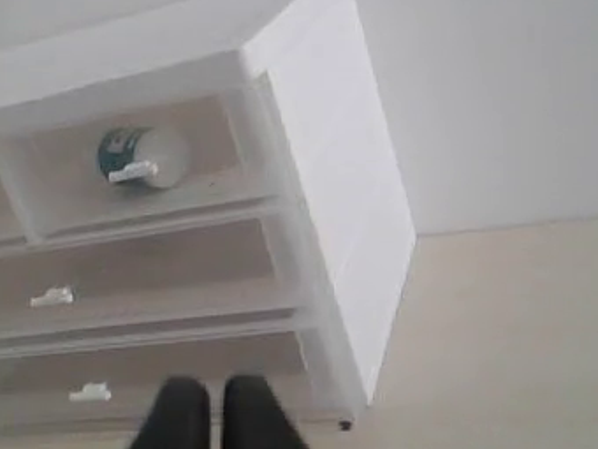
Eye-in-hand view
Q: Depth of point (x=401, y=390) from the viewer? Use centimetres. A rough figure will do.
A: 55 centimetres
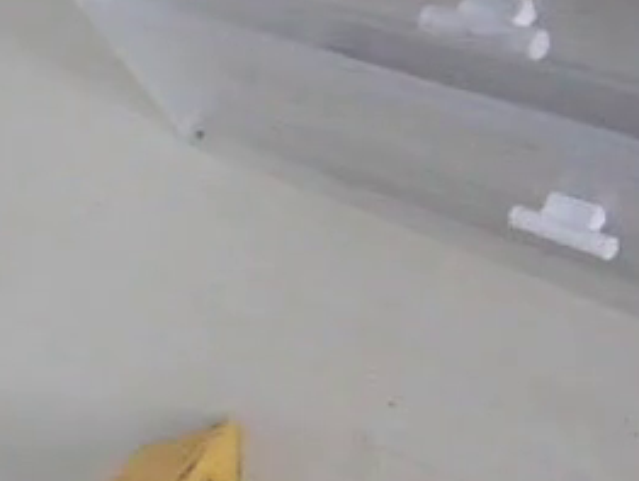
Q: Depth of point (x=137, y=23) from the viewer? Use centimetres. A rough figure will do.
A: 40 centimetres
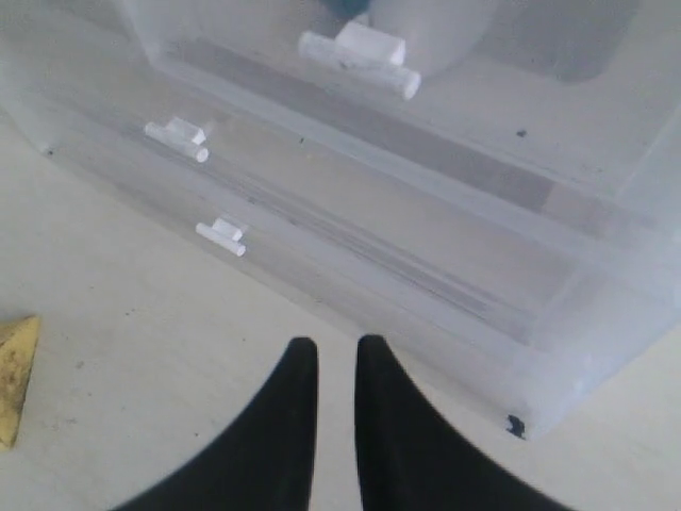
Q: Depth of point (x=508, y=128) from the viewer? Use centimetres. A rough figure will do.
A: 14 centimetres
